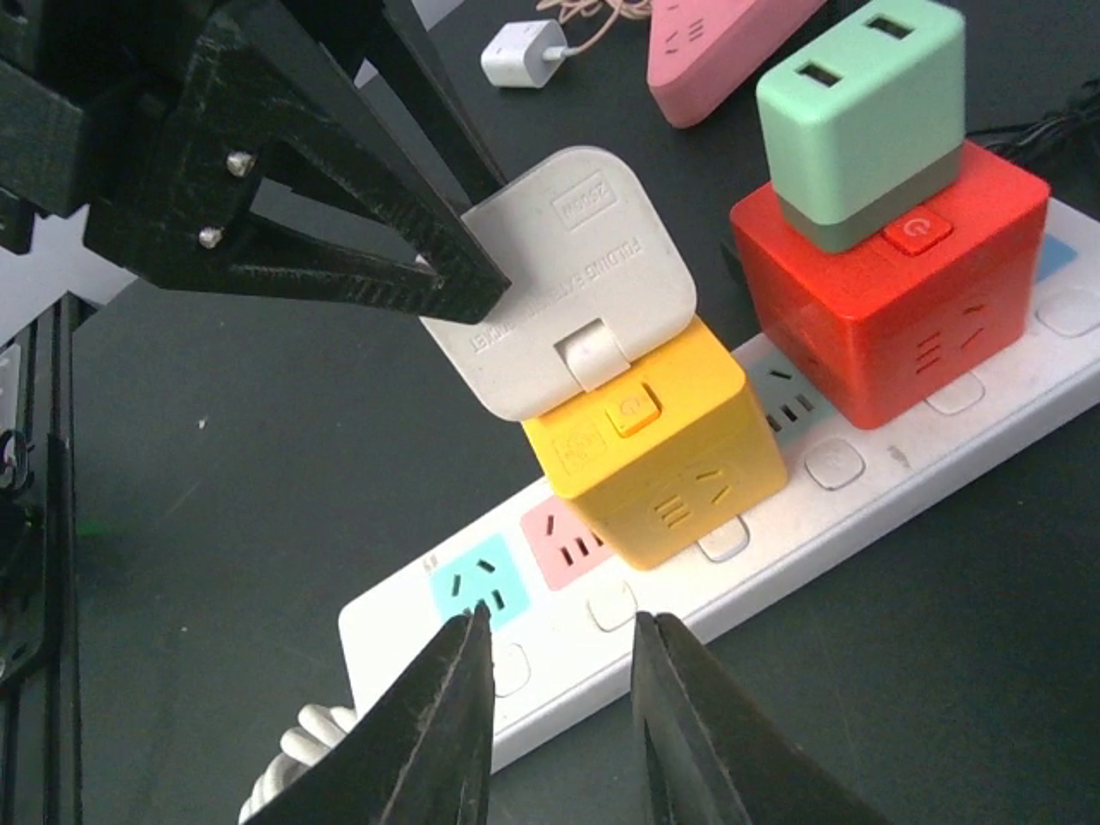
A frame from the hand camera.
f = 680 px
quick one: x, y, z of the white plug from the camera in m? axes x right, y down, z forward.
[-0.014, -0.232, 0.437]

